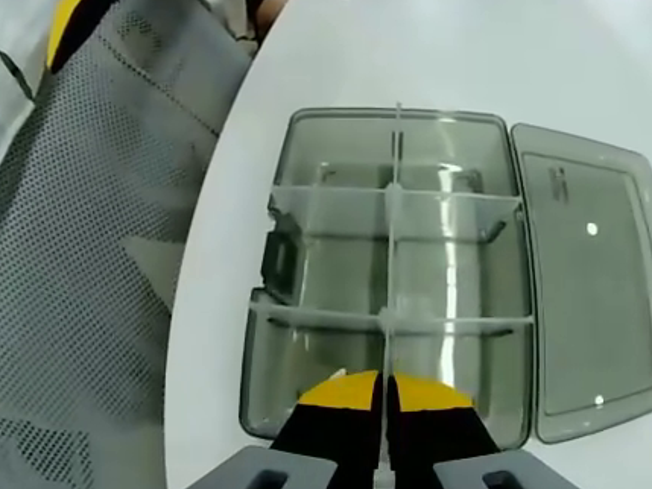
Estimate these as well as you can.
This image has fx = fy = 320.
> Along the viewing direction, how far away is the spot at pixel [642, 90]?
Somewhere near 0.181 m.
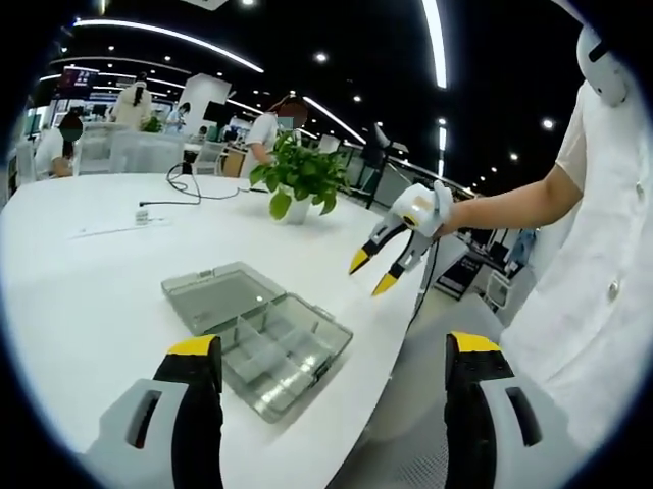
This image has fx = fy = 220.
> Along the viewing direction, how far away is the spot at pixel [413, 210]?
Somewhere near 0.278 m.
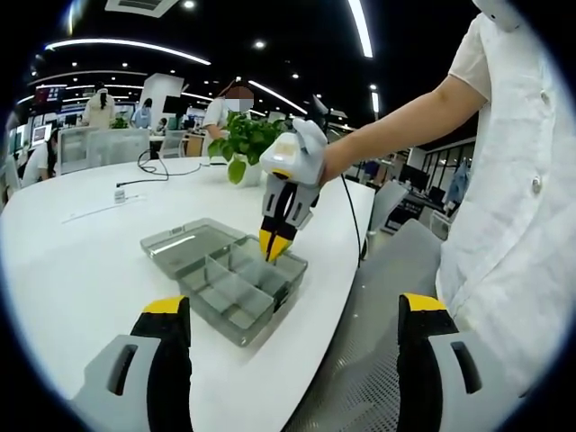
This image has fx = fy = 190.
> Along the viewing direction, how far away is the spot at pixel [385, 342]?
Somewhere near 0.161 m.
